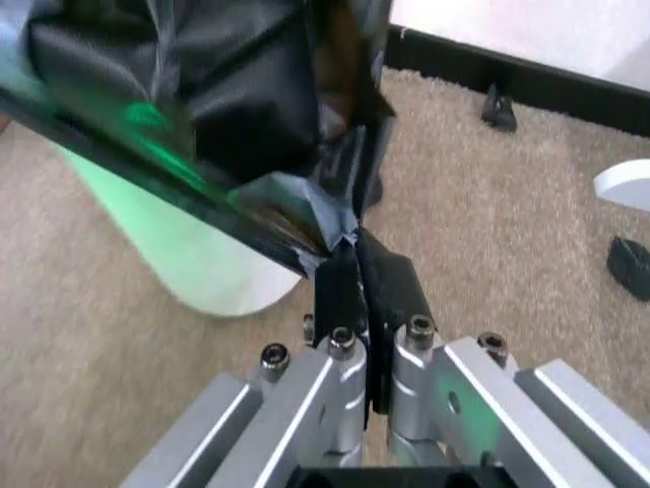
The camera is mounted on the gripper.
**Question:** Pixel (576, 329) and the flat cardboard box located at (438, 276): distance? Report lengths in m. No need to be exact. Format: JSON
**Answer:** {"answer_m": null}

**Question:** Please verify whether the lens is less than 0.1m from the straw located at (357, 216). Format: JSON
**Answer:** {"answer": null}

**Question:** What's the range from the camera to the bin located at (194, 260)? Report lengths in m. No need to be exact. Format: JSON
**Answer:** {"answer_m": 0.27}

